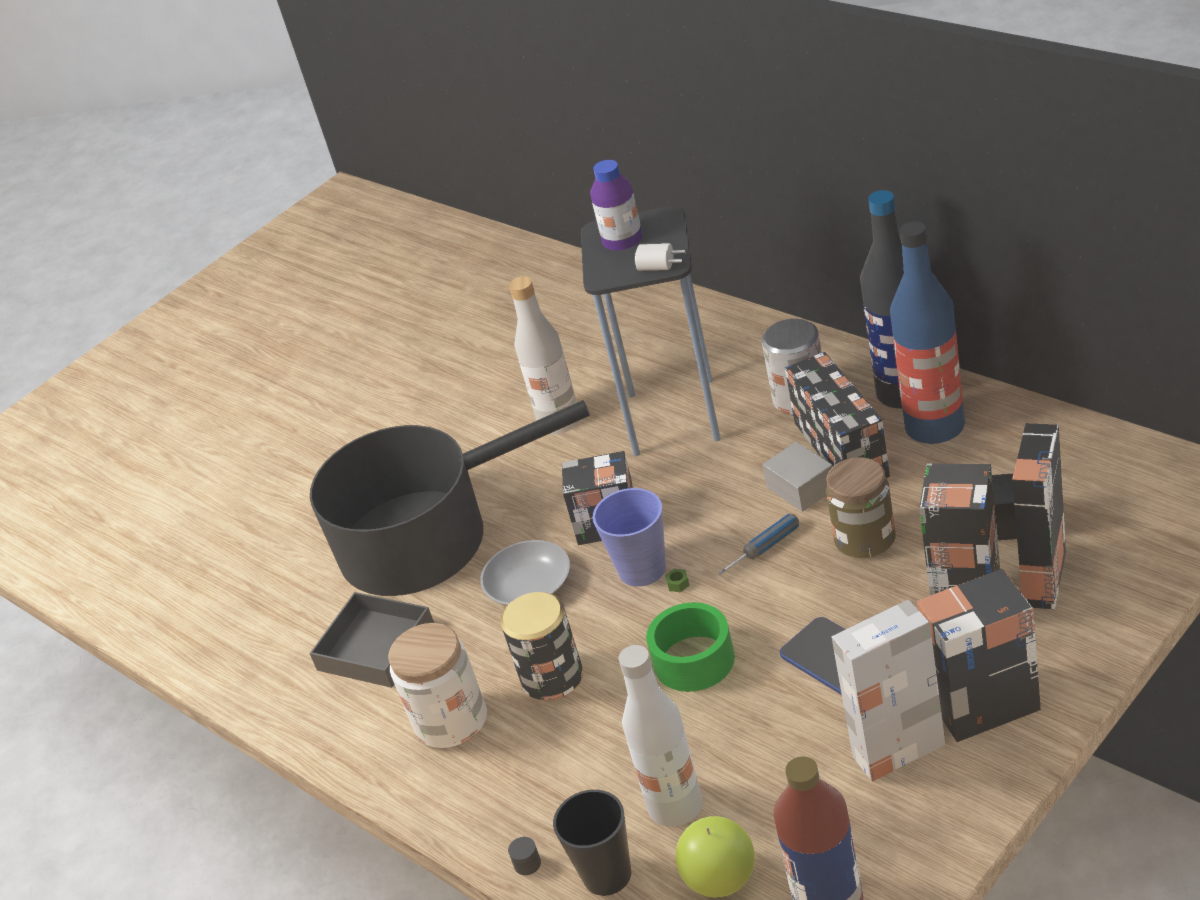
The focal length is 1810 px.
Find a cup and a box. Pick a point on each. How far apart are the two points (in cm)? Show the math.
Cup: pixel (591, 828), depth ≈ 186.4 cm
Box: pixel (983, 654), depth ≈ 183.9 cm
Offset across the image ≈ 43.9 cm
Depth offset = 186.4 − 183.9 = 2.5 cm
Distance = √(offset across the image² + depth offset²) = √(43.9² + 2.5²) = 44.0 cm
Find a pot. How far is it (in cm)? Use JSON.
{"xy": [401, 491], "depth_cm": 240.5}
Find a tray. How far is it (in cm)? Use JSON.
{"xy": [366, 637], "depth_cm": 221.4}
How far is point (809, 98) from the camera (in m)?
2.261
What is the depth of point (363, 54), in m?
2.863
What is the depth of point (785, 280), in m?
2.508
